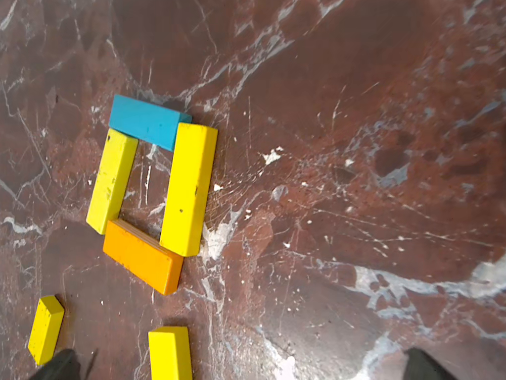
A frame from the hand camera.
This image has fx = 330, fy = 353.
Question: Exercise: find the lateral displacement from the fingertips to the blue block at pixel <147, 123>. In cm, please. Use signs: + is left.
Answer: +7.8

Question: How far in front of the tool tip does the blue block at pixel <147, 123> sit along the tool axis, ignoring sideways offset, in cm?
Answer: 20.4

